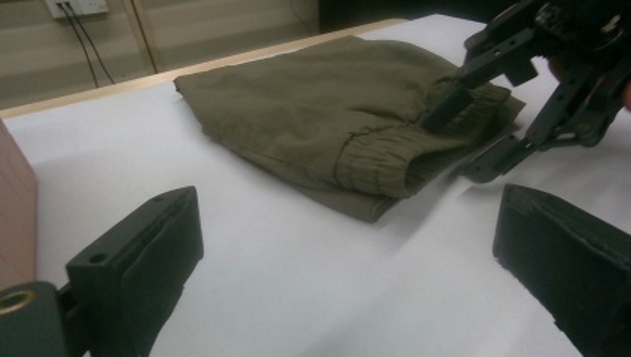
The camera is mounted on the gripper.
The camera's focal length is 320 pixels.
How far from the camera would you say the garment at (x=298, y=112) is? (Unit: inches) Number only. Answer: 10.2
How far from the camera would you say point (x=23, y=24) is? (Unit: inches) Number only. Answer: 41.2
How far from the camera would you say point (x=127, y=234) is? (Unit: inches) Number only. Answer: 2.6
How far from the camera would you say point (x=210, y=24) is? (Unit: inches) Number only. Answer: 57.1
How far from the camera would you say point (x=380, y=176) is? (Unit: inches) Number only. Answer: 7.5
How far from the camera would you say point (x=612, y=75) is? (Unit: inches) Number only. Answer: 7.3
